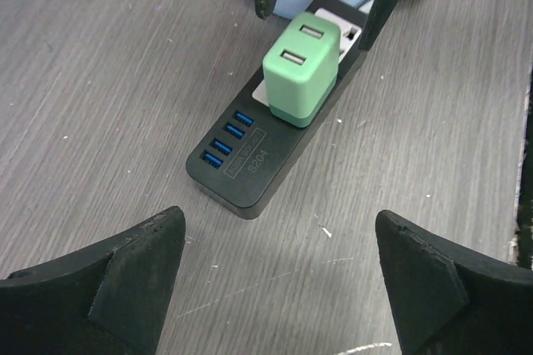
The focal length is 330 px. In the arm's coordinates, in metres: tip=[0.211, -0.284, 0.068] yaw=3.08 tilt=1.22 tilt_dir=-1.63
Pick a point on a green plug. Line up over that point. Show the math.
Green plug: pixel (302, 57)
Going straight down, the gripper lands at: (282, 236)
Offset right in the image ≈ 0.011 m
Offset up in the image ≈ 0.071 m
Image right, in the arm's axes = (cos(yaw), sin(yaw)) = (cos(3.08), sin(3.08)) = (-0.998, 0.062)
Image up, in the arm's axes = (-sin(yaw), cos(yaw)) = (-0.062, -0.998)
Move = offset right × image right + offset up × image up = 0.011 × (-0.998, 0.062) + 0.071 × (-0.062, -0.998) = (-0.015, -0.070) m
Target = tip + move = (0.211, -0.284) + (-0.015, -0.070) = (0.196, -0.354) m
Distance to move = √((-0.015)² + (-0.070)²) = 0.072 m
Already lined up (within 0.02 m)? 0.072 ≥ 0.02, so no
